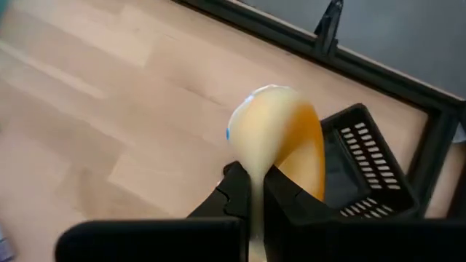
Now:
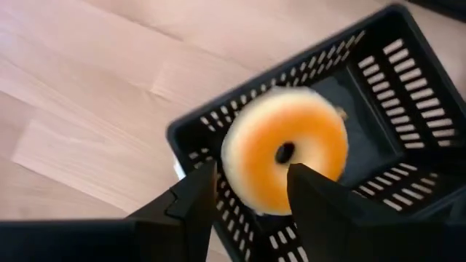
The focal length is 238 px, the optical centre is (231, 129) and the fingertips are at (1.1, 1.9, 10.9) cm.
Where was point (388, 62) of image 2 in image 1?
[358, 133]
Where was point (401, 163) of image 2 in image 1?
[368, 197]
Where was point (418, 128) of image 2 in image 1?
[376, 176]
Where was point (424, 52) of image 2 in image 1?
[376, 133]
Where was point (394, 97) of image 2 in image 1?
[362, 154]
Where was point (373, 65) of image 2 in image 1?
[349, 133]
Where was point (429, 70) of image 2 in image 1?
[379, 143]
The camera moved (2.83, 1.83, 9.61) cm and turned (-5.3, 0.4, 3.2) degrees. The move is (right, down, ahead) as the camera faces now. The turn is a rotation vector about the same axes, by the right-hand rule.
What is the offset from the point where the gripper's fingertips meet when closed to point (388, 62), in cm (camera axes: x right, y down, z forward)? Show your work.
In image 1: (358, 133)
Lens distortion: small
Corrected for the turn = (358, 133) rotated by (5.3, -0.4, -3.2) degrees = (356, 104)
Parallax in y = 104 - 62 = 42 px
Pixels from centre = 104 - 129 = -25 px
Depth = (focal length * move down - pixels from centre * move ahead) / parallax = (238 * 1.83 - (-25) * 9.61) / 42 = (435.54 - (-240.25)) / 42 = 675.79 / 42 = 16.1 cm
Right of the camera = (x - centre x) * depth / focal length = (388 - 231) * 16.1 / 238 = 10.6 cm
Down from the camera = (y - centre y) * depth / focal length = (62 - 129) * 16.1 / 238 = -4.5 cm
From the fingertips = (right, down, depth) - fingertips = (10.6, -4.5, 16.1) - (1.1, 1.9, 10.9) = (9.5, -6.4, 5.2) cm
Between the fingers? no
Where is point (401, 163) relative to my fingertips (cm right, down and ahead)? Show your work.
In image 1: (368, 197)
Lens distortion: small
Corrected for the turn = (368, 197) rotated by (5.3, -0.4, -3.2) degrees = (366, 166)
Parallax in x = 366 - 401 = -35 px
Pixels from centre = 366 - 231 = 135 px
Depth = (focal length * move right - pixels from centre * move ahead) / parallax = (238 * 2.83 - 135 * 9.61) / (-35) = (673.54 - 1297.35) / (-35) = -623.81 / (-35) = 17.8 cm
Right of the camera = (x - centre x) * depth / focal length = (401 - 231) * 17.8 / 238 = 12.7 cm
Down from the camera = (y - centre y) * depth / focal length = (163 - 129) * 17.8 / 238 = 2.5 cm
From the fingertips = (right, down, depth) - fingertips = (12.7, 2.5, 17.8) - (1.1, 1.9, 10.9) = (11.6, 0.6, 6.9) cm
Between the fingers? no
